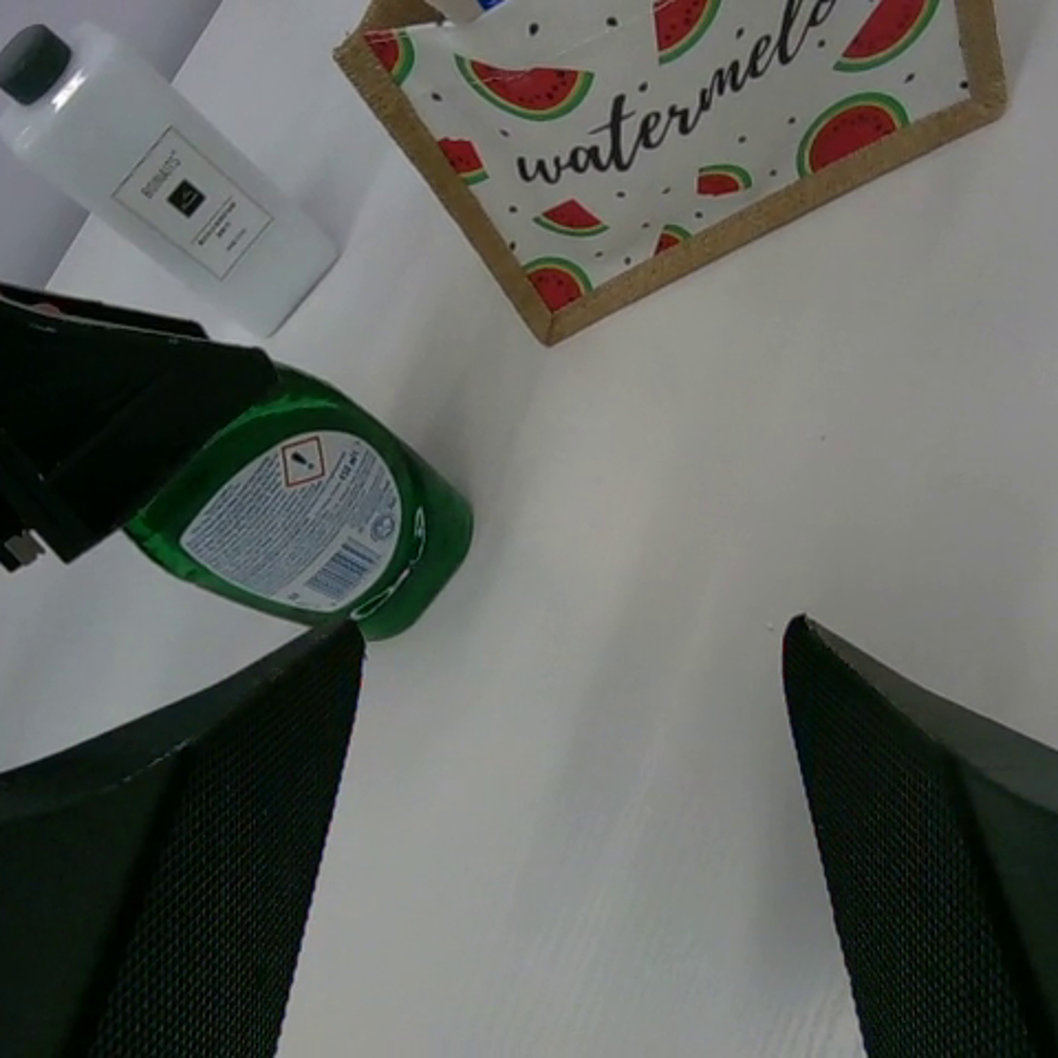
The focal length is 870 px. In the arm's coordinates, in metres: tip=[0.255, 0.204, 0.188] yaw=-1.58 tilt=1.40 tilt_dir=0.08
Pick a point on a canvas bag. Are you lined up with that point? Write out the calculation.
Canvas bag: pixel (607, 144)
Spot straight below the gripper: (817, 801)
Offset right in the picture ≈ -0.028 m
Offset up in the picture ≈ 0.233 m
Picture right, in the arm's axes = (cos(yaw), sin(yaw)) = (cos(-1.58), sin(-1.58)) = (-0.009, -1.000)
Picture up, in the arm's axes = (-sin(yaw), cos(yaw)) = (1.000, -0.009)
Move = offset right × picture right + offset up × picture up = -0.028 × (-0.009, -1.000) + 0.233 × (1.000, -0.009) = (0.233, 0.026) m
New position = tip + move = (0.255, 0.204) + (0.233, 0.026) = (0.488, 0.230) m
Length of the move = √(0.233² + 0.026²) = 0.234 m
Lined up (within 0.02 m)? 0.234 ≥ 0.02, so no
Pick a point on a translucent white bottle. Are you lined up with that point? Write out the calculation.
Translucent white bottle: pixel (93, 120)
Spot straight below the gripper: (817, 801)
Offset right in the picture ≈ -0.260 m
Offset up in the picture ≈ 0.306 m
Picture right, in the arm's axes = (cos(yaw), sin(yaw)) = (cos(-1.58), sin(-1.58)) = (-0.009, -1.000)
Picture up, in the arm's axes = (-sin(yaw), cos(yaw)) = (1.000, -0.009)
Move = offset right × picture right + offset up × picture up = -0.260 × (-0.009, -1.000) + 0.306 × (1.000, -0.009) = (0.308, 0.257) m
New position = tip + move = (0.255, 0.204) + (0.308, 0.257) = (0.563, 0.461) m
Length of the move = √(0.308² + 0.257²) = 0.401 m
Lined up (within 0.02 m)? 0.401 ≥ 0.02, so no
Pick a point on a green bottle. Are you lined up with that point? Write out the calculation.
Green bottle: pixel (303, 516)
Spot straight below the gripper: (817, 801)
Offset right in the picture ≈ -0.150 m
Offset up in the picture ≈ 0.098 m
Picture right, in the arm's axes = (cos(yaw), sin(yaw)) = (cos(-1.58), sin(-1.58)) = (-0.009, -1.000)
Picture up, in the arm's axes = (-sin(yaw), cos(yaw)) = (1.000, -0.009)
Move = offset right × picture right + offset up × picture up = -0.150 × (-0.009, -1.000) + 0.098 × (1.000, -0.009) = (0.099, 0.149) m
New position = tip + move = (0.255, 0.204) + (0.099, 0.149) = (0.354, 0.353) m
Length of the move = √(0.099² + 0.149²) = 0.179 m
Lined up (within 0.02 m)? 0.179 ≥ 0.02, so no
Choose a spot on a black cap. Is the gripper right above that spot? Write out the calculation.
Black cap: pixel (34, 60)
Spot straight below the gripper: (817, 801)
Offset right in the picture ≈ -0.264 m
Offset up in the picture ≈ 0.314 m
Picture right, in the arm's axes = (cos(yaw), sin(yaw)) = (cos(-1.58), sin(-1.58)) = (-0.009, -1.000)
Picture up, in the arm's axes = (-sin(yaw), cos(yaw)) = (1.000, -0.009)
Move = offset right × picture right + offset up × picture up = -0.264 × (-0.009, -1.000) + 0.314 × (1.000, -0.009) = (0.316, 0.261) m
New position = tip + move = (0.255, 0.204) + (0.316, 0.261) = (0.571, 0.465) m
Length of the move = √(0.316² + 0.261²) = 0.410 m
Lined up (within 0.02 m)? 0.410 ≥ 0.02, so no
